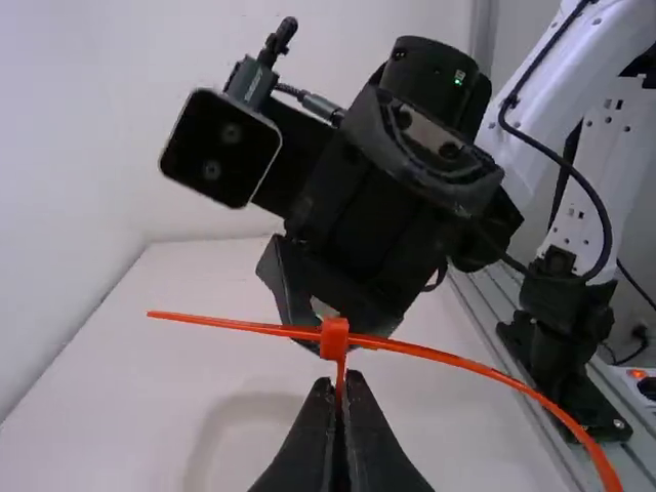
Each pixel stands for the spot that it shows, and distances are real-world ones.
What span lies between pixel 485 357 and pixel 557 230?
0.806 feet

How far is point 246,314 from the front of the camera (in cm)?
71.2

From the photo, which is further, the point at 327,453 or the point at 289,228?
the point at 289,228

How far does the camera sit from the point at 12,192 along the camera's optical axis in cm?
58.3

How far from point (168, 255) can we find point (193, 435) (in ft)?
1.800

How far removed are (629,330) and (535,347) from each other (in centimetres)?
97.5

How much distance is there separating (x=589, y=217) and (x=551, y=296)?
92 mm

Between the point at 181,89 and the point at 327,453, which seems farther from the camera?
the point at 181,89

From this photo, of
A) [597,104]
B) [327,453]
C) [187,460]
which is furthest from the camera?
[187,460]

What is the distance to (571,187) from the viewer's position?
0.398 meters

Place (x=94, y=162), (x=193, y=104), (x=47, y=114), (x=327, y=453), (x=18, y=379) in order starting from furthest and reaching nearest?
(x=94, y=162), (x=47, y=114), (x=18, y=379), (x=193, y=104), (x=327, y=453)

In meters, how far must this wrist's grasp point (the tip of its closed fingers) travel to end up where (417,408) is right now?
0.459

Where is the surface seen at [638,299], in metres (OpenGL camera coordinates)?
(0.876, -0.145, -1.152)

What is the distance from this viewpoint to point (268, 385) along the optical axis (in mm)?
552

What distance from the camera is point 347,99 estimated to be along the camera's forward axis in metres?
0.885

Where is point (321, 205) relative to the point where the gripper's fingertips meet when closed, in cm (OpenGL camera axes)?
(-0.7, 5.4, -8.4)

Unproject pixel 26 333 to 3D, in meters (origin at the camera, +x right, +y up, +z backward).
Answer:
(-0.462, -0.124, -0.589)

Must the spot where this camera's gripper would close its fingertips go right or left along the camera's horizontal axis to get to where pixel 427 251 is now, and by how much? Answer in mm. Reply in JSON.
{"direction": "right", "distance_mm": 39}

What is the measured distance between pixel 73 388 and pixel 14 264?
0.655 ft

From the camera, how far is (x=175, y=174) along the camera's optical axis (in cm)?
17.3

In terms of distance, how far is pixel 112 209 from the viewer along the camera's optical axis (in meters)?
0.856

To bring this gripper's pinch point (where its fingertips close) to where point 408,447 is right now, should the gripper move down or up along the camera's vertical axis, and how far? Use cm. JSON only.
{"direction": "down", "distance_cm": 19.4}

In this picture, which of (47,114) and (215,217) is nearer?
(47,114)

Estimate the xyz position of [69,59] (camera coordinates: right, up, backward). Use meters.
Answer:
(-0.499, 0.354, -0.738)

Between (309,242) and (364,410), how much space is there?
0.377ft

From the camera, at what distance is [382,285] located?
0.594 ft

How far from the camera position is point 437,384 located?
0.545 meters
